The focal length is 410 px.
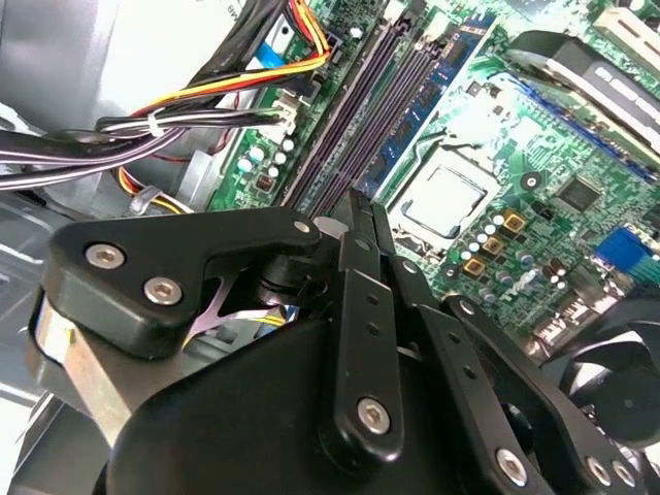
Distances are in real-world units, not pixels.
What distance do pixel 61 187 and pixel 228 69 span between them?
0.354 feet

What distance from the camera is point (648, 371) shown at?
0.622 ft

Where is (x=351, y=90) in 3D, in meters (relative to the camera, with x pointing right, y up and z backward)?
(0.011, 0.077, -0.203)

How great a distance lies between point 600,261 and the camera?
0.260m

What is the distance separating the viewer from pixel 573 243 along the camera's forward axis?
0.257 meters

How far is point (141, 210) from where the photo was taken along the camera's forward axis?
21.8cm

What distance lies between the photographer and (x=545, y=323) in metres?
0.286

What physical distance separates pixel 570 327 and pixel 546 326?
0.015m

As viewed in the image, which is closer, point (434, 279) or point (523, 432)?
point (523, 432)

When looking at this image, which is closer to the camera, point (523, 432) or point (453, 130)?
point (523, 432)

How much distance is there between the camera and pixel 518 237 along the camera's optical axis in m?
0.256

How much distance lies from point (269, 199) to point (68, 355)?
0.582ft

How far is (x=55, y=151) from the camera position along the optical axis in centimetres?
15.5

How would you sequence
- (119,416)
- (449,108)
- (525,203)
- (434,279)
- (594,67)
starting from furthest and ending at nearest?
(434,279)
(525,203)
(449,108)
(594,67)
(119,416)

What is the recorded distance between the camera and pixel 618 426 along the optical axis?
7.45 inches

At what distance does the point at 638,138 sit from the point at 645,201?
11.3 centimetres

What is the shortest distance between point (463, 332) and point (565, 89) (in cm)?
10.7

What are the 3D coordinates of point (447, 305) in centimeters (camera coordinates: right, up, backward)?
(3.5, -1.8, -12.2)

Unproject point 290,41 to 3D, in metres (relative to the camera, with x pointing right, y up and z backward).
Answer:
(-0.019, 0.103, -0.206)

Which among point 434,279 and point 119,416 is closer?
point 119,416

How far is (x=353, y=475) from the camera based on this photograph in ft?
0.201

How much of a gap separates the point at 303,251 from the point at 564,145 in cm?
18.8

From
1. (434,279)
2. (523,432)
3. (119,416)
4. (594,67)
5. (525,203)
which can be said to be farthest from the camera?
(434,279)
